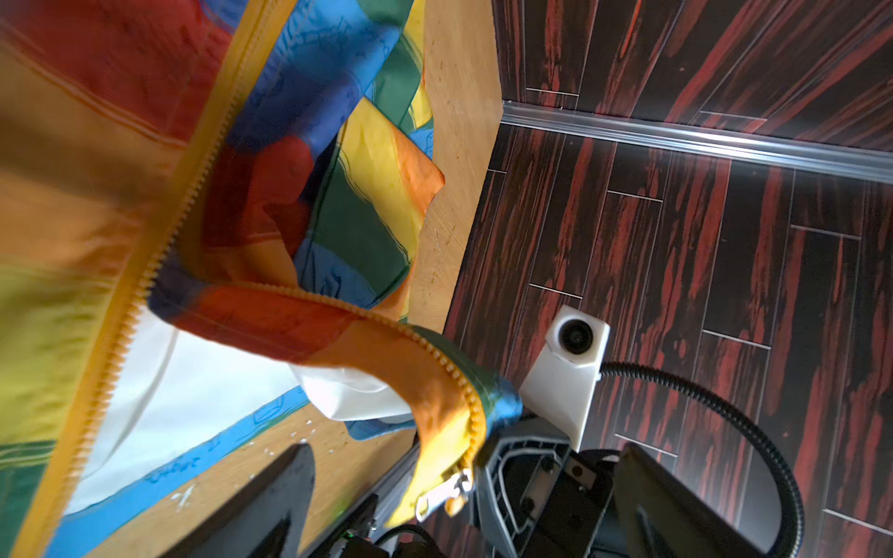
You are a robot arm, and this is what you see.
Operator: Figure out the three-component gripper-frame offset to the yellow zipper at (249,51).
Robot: Shift 9.6 centimeters left, 11.3 centimeters up and 11.6 centimeters forward.
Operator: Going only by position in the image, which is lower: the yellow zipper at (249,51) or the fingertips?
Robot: In the image, the fingertips appear lower than the yellow zipper at (249,51).
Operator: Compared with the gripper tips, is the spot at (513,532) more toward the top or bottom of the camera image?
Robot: The spot at (513,532) is closer to the bottom edge than the gripper tips.
